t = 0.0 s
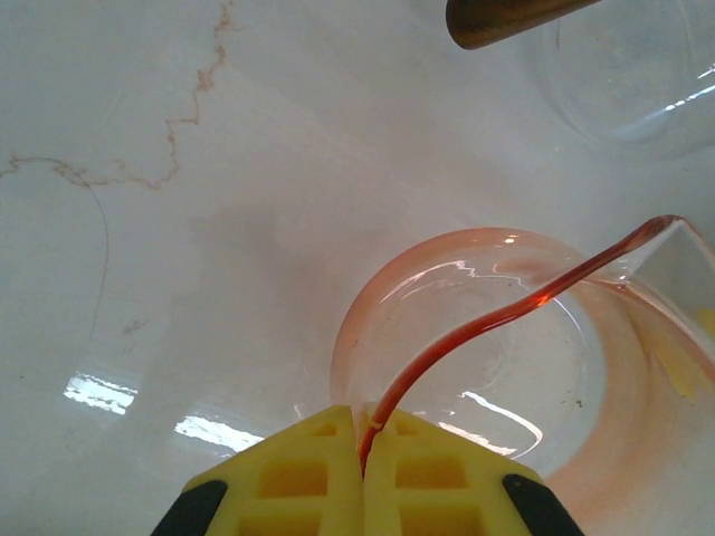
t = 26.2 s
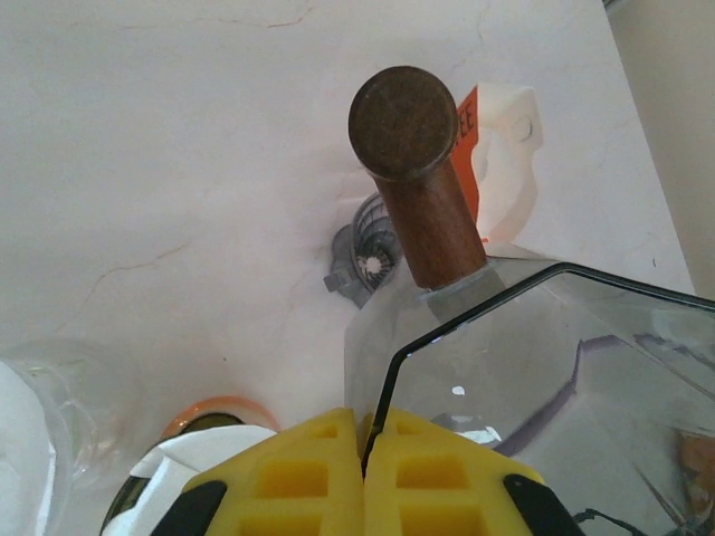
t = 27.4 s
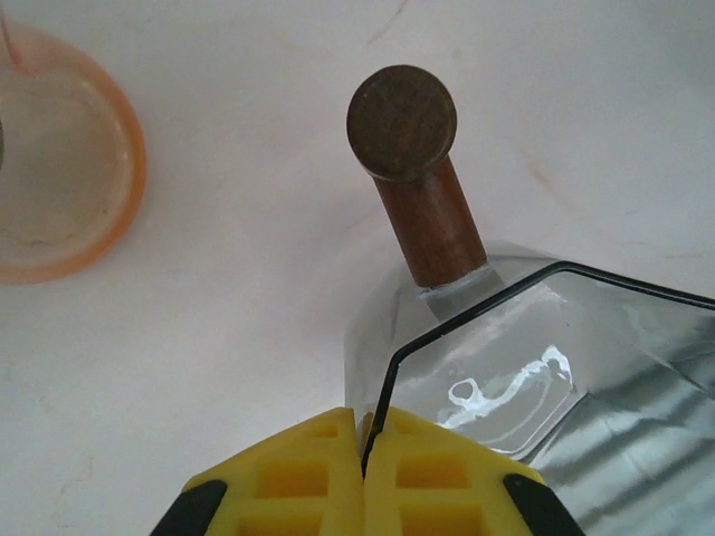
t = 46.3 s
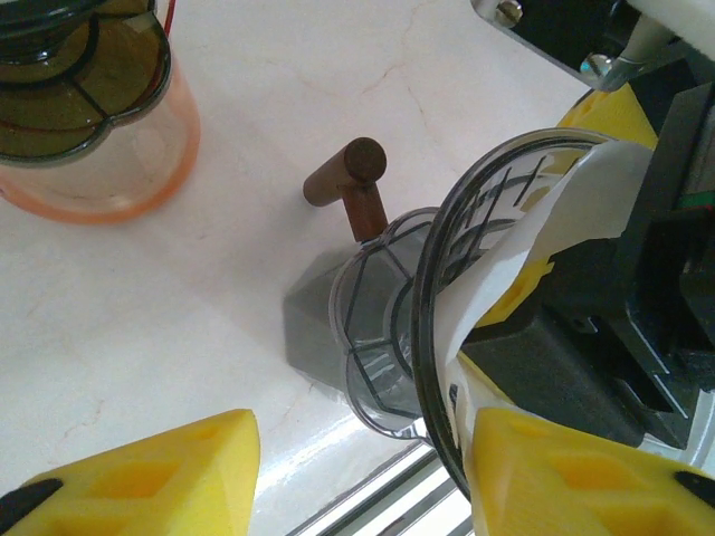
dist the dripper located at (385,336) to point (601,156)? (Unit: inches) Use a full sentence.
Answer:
Point (601,156) lies at a distance from the dripper located at (385,336) of about 3.7 inches.
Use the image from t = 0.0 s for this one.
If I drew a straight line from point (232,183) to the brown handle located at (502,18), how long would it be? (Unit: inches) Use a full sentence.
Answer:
In the real scene, point (232,183) and the brown handle located at (502,18) are separated by 4.4 inches, point to point.
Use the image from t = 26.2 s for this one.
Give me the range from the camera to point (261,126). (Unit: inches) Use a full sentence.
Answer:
The distance between the camera and point (261,126) comes out to 16.8 inches.
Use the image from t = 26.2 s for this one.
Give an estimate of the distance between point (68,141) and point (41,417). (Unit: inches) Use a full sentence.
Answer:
The 3D distance between point (68,141) and point (41,417) comes to 11.2 inches.
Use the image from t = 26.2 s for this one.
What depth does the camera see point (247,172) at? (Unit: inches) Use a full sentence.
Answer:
Looking through the camera, point (247,172) is about 16.3 inches away.
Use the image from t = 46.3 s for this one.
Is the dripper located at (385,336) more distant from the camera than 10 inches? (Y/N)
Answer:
N
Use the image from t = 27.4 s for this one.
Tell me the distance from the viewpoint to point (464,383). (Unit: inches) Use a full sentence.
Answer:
The depth of point (464,383) is 8.6 inches.
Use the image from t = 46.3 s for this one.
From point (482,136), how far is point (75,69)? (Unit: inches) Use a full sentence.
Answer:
The distance from point (482,136) to point (75,69) is 10.3 inches.
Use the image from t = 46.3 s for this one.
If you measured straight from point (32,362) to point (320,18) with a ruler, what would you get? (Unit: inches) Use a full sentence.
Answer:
The actual distance between point (32,362) and point (320,18) is close to 10.2 inches.
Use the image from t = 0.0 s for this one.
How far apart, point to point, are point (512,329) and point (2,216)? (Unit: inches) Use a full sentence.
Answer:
The straight-line distance between point (512,329) and point (2,216) is 8.2 inches.
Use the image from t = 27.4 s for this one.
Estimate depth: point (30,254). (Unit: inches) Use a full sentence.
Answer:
The z-distance from the camera to point (30,254) is 7.7 inches.
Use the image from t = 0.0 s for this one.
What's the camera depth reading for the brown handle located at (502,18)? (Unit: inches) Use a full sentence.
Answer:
Relative to the camera, the brown handle located at (502,18) sits at a depth of 5.6 inches.
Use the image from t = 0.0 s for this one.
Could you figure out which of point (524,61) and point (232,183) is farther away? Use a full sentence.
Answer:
Looking at point (524,61) and point (232,183), the one further back is point (524,61).
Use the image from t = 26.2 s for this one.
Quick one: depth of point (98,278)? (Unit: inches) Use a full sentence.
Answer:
Along the camera's viewing axis, point (98,278) is 14.0 inches out.
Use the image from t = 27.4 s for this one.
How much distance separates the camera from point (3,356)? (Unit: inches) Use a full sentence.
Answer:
From the lens, point (3,356) is about 7.8 inches away.
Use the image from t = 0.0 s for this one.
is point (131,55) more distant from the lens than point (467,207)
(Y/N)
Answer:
N
